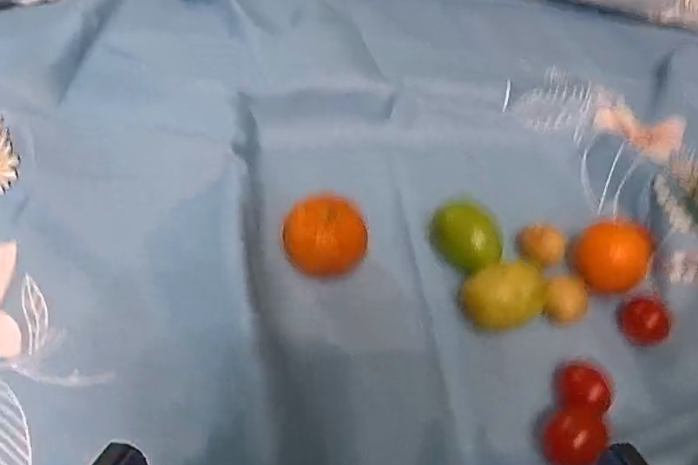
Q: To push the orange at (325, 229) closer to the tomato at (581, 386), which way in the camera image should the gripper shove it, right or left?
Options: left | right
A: right
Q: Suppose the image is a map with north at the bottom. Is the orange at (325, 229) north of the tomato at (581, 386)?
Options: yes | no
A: no
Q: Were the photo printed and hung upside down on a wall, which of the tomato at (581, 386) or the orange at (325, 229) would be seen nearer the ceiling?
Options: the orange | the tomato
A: the tomato
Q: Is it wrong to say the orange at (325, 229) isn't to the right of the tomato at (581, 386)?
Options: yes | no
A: no
